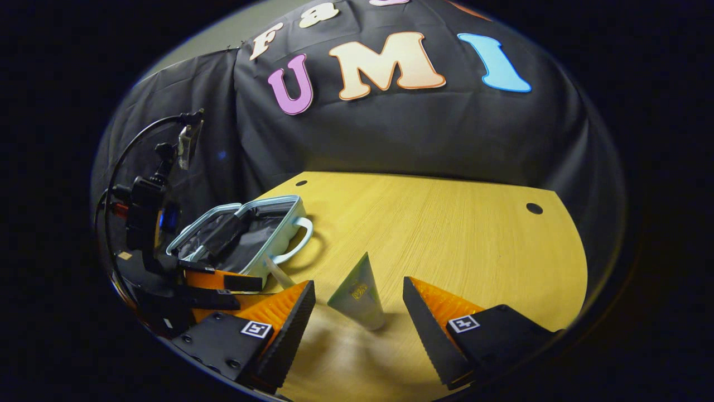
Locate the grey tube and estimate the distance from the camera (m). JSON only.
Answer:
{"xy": [277, 273], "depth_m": 0.209}

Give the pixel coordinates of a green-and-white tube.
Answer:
(357, 293)

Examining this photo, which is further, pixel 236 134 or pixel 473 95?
pixel 236 134

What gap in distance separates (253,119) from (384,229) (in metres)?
0.952

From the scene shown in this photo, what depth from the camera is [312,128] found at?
2.157ft

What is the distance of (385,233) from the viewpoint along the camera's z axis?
382mm

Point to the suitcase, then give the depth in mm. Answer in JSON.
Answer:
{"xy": [245, 231], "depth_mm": 461}

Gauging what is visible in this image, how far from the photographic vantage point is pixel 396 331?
0.619 feet

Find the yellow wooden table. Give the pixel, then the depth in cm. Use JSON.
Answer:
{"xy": [457, 224], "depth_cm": 35.4}

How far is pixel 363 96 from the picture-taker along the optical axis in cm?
49.1

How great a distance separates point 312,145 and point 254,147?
0.416 meters

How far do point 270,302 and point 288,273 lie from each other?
0.246 metres

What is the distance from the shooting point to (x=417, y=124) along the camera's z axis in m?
0.479

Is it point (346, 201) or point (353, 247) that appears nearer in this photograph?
point (353, 247)

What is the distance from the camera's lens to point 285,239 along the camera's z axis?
37.9 centimetres

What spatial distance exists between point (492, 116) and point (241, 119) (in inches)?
46.38

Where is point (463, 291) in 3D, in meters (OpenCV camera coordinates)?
(0.167, 0.150, 0.215)

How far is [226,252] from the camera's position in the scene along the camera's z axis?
1.246 feet

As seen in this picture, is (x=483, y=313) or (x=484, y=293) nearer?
(x=483, y=313)

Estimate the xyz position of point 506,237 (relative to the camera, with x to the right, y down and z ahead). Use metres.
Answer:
(0.314, 0.071, 0.270)

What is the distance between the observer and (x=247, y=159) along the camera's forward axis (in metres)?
0.878
